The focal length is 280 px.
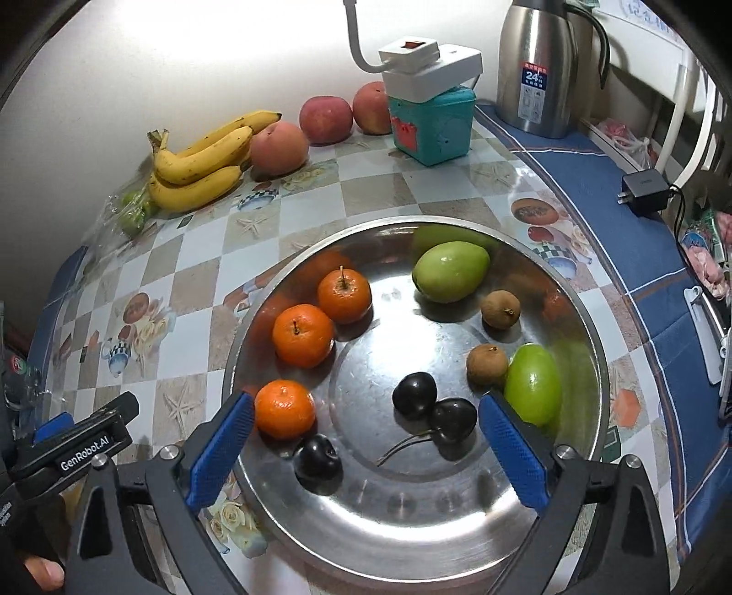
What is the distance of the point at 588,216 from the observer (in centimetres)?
21.4

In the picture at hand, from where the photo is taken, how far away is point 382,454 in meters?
0.154

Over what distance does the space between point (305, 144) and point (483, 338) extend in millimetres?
292

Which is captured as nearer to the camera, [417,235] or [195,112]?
[417,235]

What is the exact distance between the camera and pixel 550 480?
5.6 centimetres

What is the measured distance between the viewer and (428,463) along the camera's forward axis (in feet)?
0.484

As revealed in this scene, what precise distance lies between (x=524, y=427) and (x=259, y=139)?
0.363m

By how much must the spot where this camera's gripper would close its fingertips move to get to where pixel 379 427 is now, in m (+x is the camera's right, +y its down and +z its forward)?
(0.008, 0.033, 0.034)

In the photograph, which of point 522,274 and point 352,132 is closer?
point 522,274

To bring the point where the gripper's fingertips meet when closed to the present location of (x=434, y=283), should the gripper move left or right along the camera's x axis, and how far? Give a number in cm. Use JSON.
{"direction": "right", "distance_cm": 4.3}

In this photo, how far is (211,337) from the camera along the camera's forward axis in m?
0.213

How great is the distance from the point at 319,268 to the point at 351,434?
0.377 feet

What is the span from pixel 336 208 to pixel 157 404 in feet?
0.822

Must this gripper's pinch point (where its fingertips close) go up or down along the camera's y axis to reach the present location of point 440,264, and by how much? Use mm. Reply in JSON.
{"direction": "up", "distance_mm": 68}

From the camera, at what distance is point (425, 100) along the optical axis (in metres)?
0.197

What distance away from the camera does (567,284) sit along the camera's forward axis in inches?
5.91

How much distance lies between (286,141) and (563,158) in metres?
0.361

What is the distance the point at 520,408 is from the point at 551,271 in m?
0.094

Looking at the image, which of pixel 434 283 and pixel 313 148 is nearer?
pixel 434 283

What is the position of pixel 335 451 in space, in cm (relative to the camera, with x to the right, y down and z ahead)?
(-1.7, 8.0, 15.1)

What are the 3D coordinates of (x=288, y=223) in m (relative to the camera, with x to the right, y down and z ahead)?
(-0.075, -0.090, 0.260)

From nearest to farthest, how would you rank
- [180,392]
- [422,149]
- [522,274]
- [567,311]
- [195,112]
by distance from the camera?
[567,311], [522,274], [180,392], [422,149], [195,112]

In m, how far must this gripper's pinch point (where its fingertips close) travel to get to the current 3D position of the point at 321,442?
0.047

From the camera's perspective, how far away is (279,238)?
0.826 ft

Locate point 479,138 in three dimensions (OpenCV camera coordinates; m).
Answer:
(0.153, -0.236, 0.299)

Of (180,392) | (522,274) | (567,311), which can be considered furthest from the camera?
(180,392)

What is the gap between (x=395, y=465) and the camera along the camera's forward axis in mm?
150
